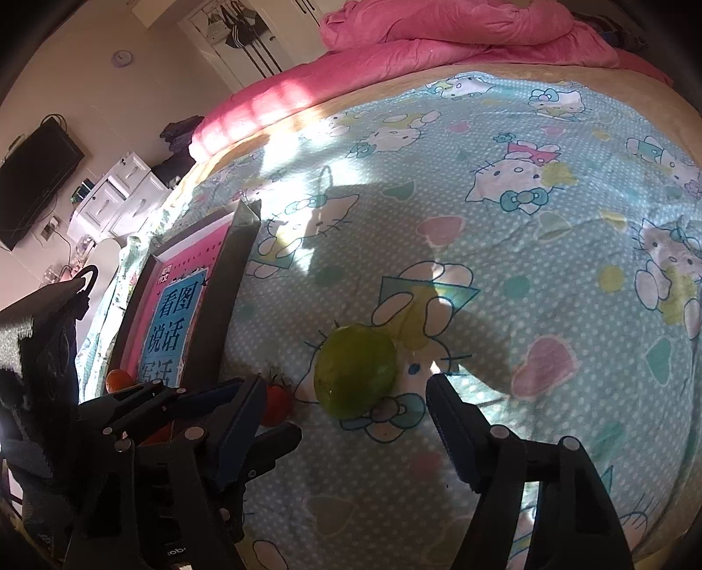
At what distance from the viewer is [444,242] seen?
0.173m

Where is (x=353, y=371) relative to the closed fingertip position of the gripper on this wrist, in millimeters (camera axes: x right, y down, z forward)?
(2, -5, 1)

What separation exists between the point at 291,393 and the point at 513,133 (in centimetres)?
31.9

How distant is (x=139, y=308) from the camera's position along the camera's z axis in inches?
12.54

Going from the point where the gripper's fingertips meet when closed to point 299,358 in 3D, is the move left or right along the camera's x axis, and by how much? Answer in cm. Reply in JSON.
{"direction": "left", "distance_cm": 3.4}

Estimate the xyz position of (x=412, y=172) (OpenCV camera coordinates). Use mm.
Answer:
(61, -126, 226)

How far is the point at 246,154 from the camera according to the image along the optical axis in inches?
18.93

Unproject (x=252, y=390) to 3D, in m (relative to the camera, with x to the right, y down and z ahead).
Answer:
(-0.037, 0.033, 0.097)

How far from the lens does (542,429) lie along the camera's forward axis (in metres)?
0.091

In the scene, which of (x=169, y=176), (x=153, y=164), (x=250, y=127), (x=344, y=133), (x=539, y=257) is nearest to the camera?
(x=539, y=257)

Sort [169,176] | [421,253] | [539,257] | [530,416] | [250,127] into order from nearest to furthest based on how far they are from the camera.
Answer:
[530,416]
[539,257]
[421,253]
[250,127]
[169,176]

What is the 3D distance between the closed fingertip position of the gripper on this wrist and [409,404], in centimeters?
3.6

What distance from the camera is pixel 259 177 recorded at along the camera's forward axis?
1.228ft

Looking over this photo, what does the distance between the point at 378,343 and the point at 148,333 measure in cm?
31.8

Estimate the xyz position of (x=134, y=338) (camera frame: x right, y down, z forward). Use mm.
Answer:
(-310, 46, 301)

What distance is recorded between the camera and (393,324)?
0.163m

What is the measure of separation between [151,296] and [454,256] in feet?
1.332

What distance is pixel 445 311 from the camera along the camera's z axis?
0.491ft

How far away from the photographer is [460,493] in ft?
0.315

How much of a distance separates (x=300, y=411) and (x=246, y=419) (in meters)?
0.078

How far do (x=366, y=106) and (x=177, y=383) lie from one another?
0.481 meters

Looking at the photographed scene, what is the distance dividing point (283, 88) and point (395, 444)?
806 mm

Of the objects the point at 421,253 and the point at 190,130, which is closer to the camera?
the point at 421,253

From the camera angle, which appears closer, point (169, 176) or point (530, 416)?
point (530, 416)

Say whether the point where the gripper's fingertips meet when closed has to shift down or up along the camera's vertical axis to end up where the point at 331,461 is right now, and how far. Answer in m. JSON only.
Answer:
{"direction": "down", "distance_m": 0.051}

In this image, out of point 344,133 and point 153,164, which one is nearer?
point 344,133

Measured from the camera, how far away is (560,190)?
144mm
